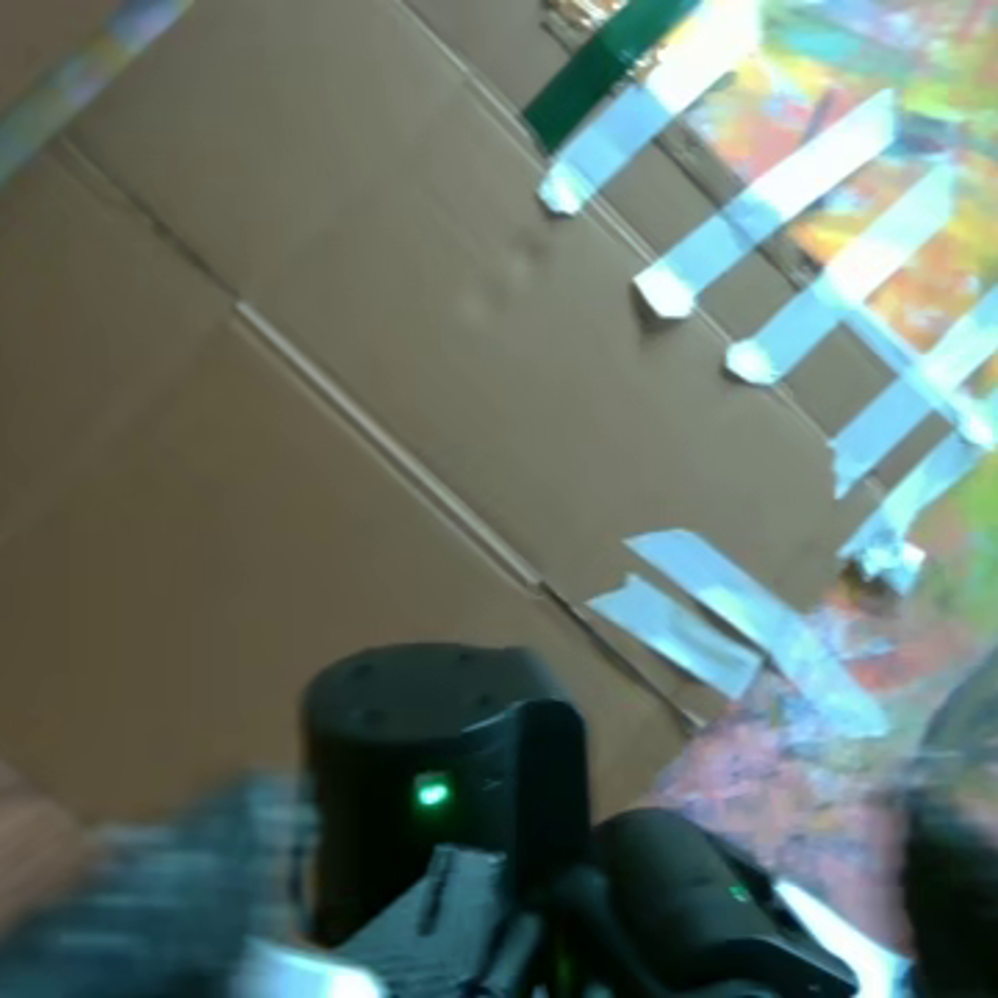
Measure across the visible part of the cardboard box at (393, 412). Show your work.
Real size ≈ 74.4 cm
Endpoints: (32, 774), (600, 206)
Size in pixels = √((600 − 32)² + (774 − 206)²) = 803 px
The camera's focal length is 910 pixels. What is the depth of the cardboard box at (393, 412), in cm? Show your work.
Distance = focal length × real size ÷ size in pixels = 910 × 74.4 ÷ 803 = 84.3 cm
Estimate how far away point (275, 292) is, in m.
0.83
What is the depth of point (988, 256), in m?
0.95
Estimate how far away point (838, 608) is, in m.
0.94
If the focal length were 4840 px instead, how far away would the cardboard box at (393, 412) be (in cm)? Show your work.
Distance = focal length × real size ÷ size in pixels = 4840 × 74.4 ÷ 803 = 448.4 cm
